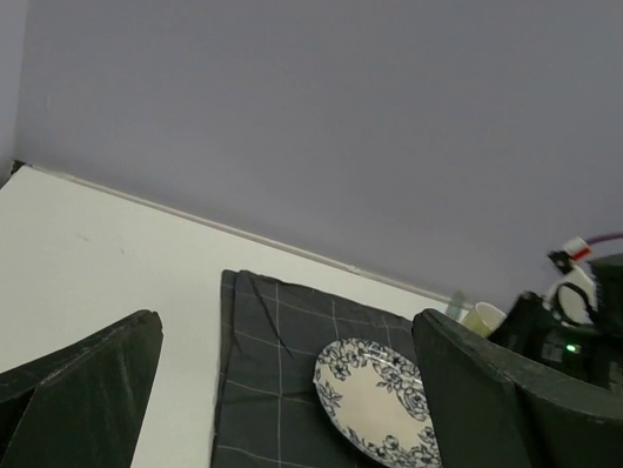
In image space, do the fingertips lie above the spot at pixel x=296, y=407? yes
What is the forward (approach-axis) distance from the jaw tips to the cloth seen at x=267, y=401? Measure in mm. 141 mm
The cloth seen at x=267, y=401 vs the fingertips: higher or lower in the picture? lower
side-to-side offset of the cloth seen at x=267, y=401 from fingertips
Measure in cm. 3.9 cm left
